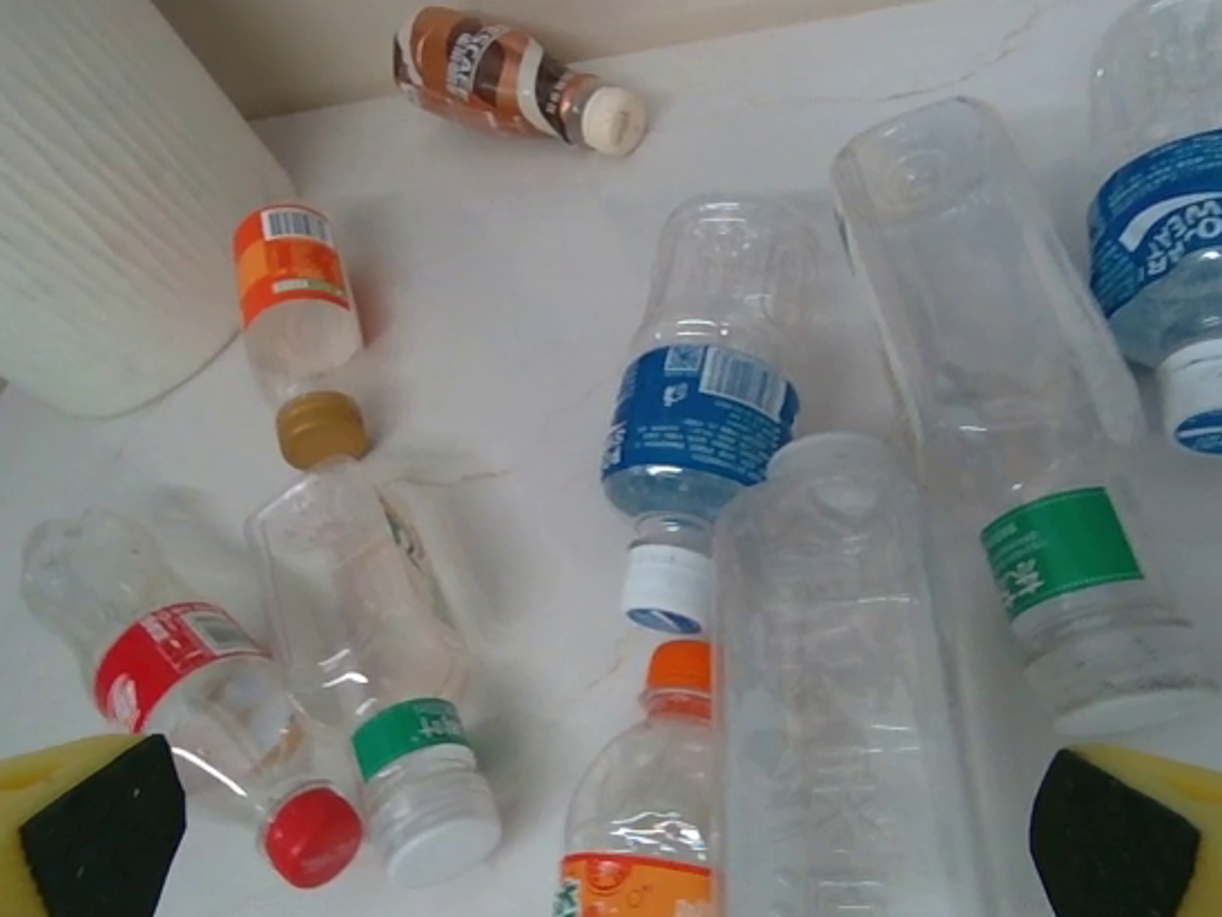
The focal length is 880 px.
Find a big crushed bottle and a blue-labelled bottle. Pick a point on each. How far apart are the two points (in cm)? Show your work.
Big crushed bottle: at (1022, 391), depth: about 24.7 cm
Blue-labelled bottle: at (710, 400), depth: about 28.3 cm
Gap in the image plane: about 8.4 cm
Depth gap = 28.3 - 24.7 = 3.6 cm
Distance = sqrt(gap in the image plane^2 + depth gap^2) = sqrt(8.4^2 + 3.6^2) = 9.1 cm
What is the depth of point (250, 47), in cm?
61.9
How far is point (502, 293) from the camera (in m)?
0.449
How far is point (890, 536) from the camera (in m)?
0.218
